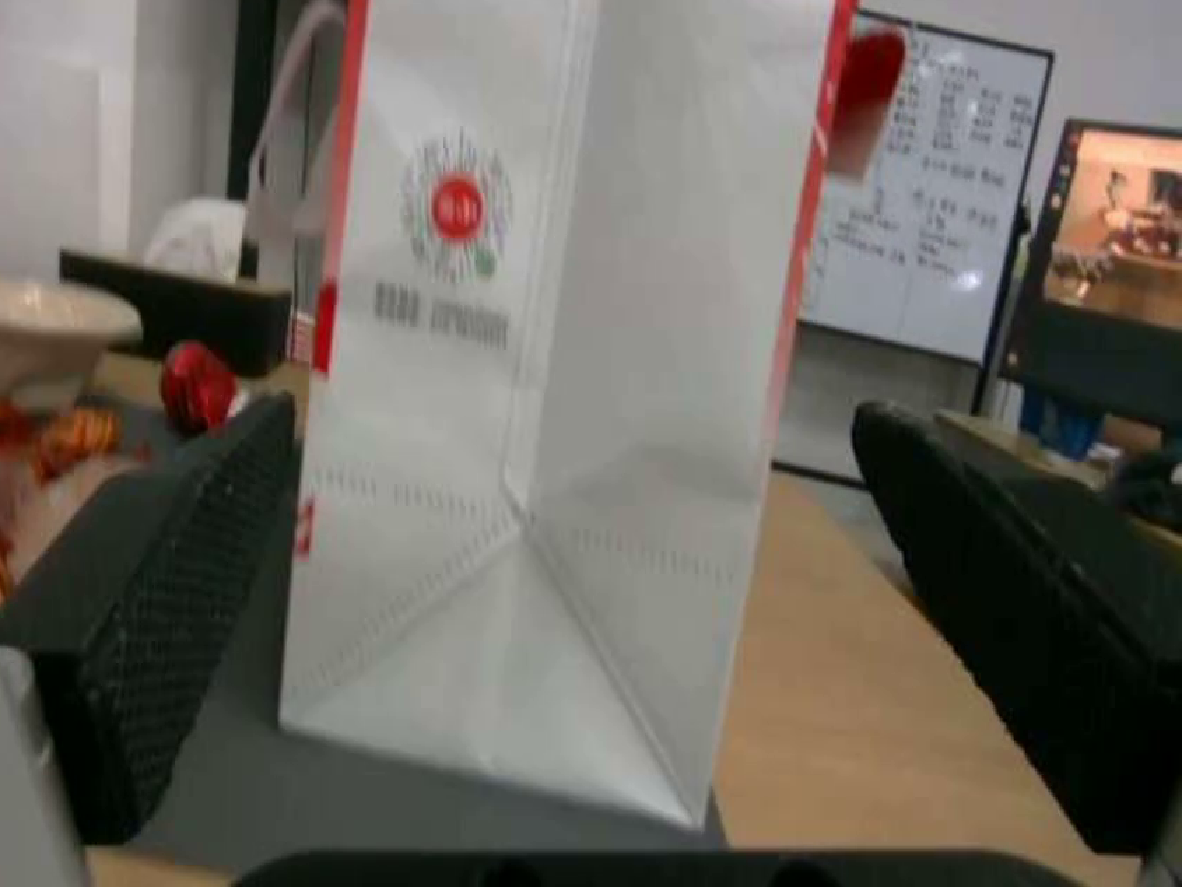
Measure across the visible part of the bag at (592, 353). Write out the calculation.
True size ≈ 18.4 cm
Endpoints: (323, 305), (782, 388)
Size in the image = sqrt((782 - 323)^2 + (388 - 305)^2) = 466 px
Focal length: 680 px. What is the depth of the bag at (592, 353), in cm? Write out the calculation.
Depth = focal length * true size / size in the image = 680 * 18.4 / 466 = 26.8 cm
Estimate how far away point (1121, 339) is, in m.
1.085
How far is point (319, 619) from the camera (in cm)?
29.4
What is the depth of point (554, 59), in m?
0.262
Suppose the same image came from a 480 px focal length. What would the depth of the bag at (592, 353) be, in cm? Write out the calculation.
Depth = focal length * true size / size in the image = 480 * 18.4 / 466 = 19.0 cm
